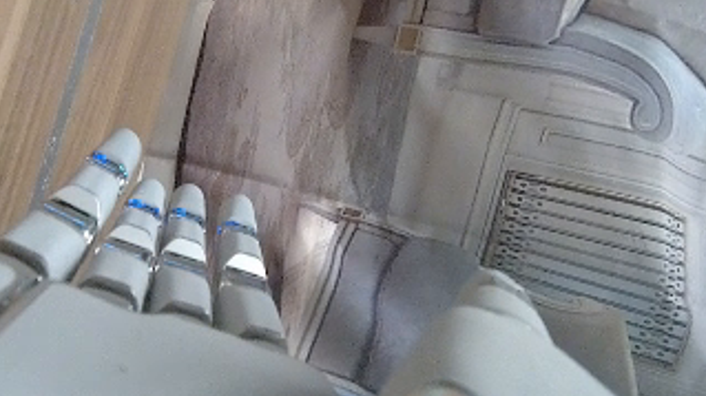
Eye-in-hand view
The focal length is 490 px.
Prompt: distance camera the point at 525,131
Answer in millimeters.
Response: 530 mm

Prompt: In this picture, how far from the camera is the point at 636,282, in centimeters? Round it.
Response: 53 cm

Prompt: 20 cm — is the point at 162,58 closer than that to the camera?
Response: no

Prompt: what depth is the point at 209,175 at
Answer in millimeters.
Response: 537 mm

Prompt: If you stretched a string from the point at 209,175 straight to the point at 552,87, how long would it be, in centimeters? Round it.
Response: 36 cm

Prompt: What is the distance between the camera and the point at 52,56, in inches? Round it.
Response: 9 in

